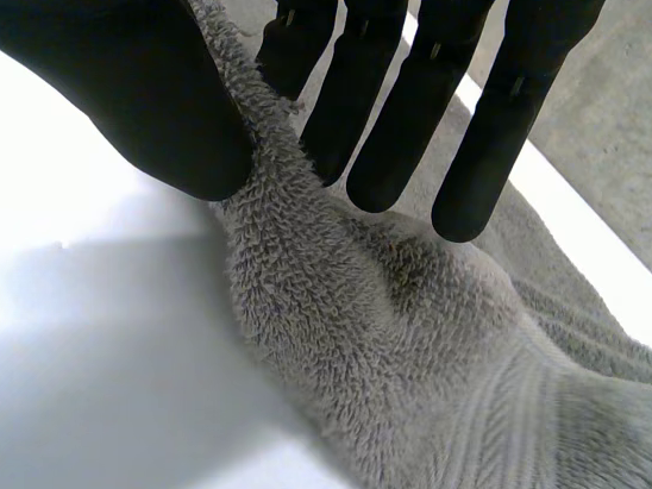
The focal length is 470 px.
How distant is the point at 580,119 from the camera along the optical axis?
601 millimetres

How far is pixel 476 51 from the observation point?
68.0cm

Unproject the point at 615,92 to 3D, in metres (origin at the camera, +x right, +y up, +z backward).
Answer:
(0.355, 0.187, -0.571)

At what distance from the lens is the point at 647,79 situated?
1.803ft

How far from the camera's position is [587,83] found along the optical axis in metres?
0.591

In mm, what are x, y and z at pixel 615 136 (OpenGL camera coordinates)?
(357, 133, -577)

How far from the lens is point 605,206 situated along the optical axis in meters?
0.592

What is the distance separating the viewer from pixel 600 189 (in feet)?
1.948

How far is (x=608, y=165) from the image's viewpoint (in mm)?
585

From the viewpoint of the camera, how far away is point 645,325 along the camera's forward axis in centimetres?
41.9

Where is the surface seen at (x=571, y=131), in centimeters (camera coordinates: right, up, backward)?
(31.9, 14.7, -60.9)

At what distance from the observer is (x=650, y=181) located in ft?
1.832
